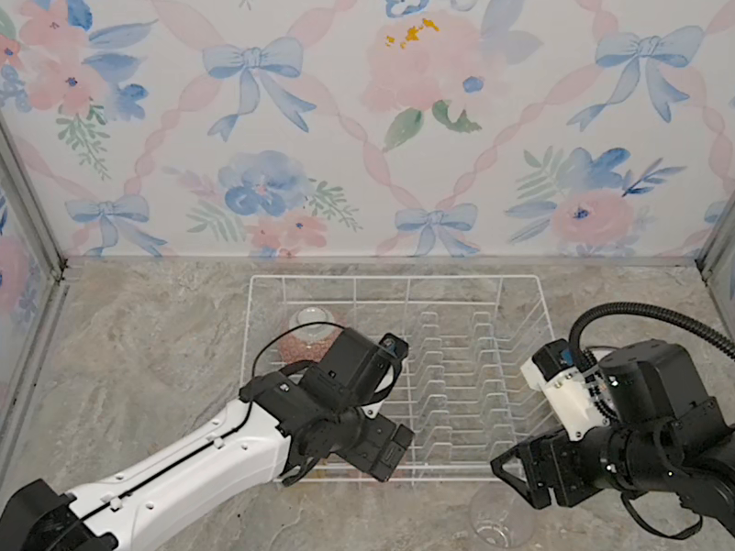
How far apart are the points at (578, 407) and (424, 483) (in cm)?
36.2
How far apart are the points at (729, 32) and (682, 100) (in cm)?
10.7
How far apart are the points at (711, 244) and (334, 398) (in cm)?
90.4
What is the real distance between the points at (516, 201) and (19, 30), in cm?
79.8
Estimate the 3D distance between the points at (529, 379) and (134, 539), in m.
0.395
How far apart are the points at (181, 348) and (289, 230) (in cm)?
28.6
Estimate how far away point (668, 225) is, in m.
1.208
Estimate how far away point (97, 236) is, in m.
1.228
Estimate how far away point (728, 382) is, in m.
1.073
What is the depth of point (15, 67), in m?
0.979
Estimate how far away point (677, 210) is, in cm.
118.3
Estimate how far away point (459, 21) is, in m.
0.939
